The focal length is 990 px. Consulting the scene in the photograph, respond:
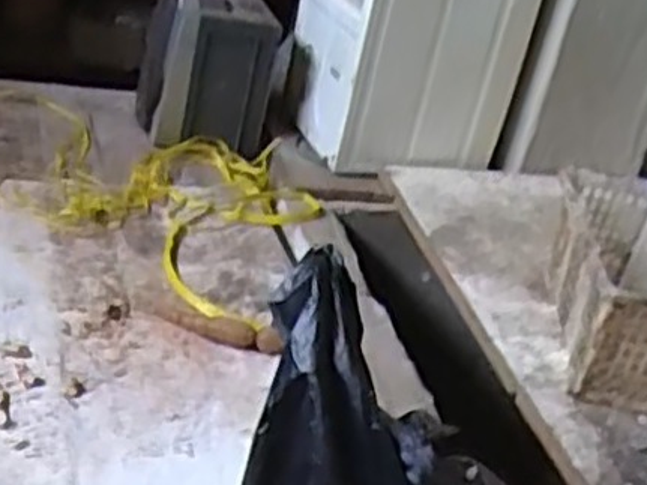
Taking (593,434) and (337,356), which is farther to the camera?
(593,434)

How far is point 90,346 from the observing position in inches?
47.14

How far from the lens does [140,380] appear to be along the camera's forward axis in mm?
1157

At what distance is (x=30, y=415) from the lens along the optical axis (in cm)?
104.3

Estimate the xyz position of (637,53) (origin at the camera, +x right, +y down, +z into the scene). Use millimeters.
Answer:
(506, -307, 1765)

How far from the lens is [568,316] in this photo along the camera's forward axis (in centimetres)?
134.5

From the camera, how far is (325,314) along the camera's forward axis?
34.88 inches

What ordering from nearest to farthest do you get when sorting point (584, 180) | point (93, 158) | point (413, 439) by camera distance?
point (413, 439) < point (584, 180) < point (93, 158)

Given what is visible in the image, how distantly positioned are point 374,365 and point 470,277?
230 millimetres

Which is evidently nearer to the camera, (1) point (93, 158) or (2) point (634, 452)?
(2) point (634, 452)

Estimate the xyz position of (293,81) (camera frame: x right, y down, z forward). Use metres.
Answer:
(-0.066, -0.314, 1.992)

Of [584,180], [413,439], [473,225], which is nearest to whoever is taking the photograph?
[413,439]

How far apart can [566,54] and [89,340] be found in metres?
0.998

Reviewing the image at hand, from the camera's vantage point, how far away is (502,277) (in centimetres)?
147.0

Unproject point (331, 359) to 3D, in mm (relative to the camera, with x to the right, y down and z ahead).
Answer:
(5, 104, 879)

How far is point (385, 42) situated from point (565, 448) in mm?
741

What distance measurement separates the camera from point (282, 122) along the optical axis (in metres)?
2.035

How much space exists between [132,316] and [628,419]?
2.027ft

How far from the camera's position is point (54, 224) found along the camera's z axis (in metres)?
1.432

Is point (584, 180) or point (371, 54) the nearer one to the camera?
point (584, 180)

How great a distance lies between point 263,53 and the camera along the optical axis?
1725 mm

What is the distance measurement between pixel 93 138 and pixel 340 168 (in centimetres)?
43.7

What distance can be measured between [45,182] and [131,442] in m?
0.621
